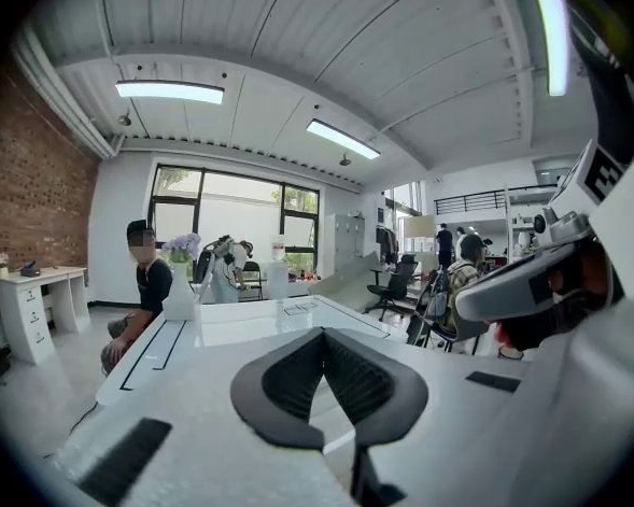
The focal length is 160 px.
As seen in the photo, which lies farther from the camera: the spot at (396, 336) or the spot at (210, 144)? The spot at (210, 144).
As seen in the photo, which lies farther from the camera: the spot at (199, 115) or the spot at (398, 339)? The spot at (199, 115).
As seen in the photo, which lies farther from the camera: the spot at (304, 238) or the spot at (266, 109)? The spot at (304, 238).
How much distance separates the camera from the spot at (289, 261)? About 368 centimetres.
Give me the direct distance from the spot at (398, 339) to the spot at (266, 109). About 263 centimetres.
Find the real distance, not the image one, between the spot at (304, 238) and the spot at (289, 261). About 65 centimetres.
how far the spot at (396, 336) from the spot at (199, 115) About 311 centimetres.
